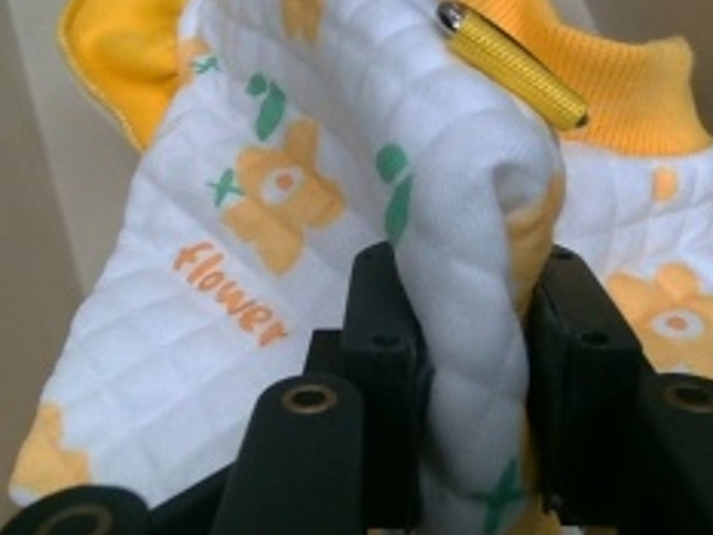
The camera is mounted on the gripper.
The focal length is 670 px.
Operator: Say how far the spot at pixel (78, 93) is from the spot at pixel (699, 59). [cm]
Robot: 18 cm
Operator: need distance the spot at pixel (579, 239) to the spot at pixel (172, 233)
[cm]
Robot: 8 cm
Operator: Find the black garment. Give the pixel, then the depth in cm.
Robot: Not visible
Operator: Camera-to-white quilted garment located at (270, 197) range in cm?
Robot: 13 cm
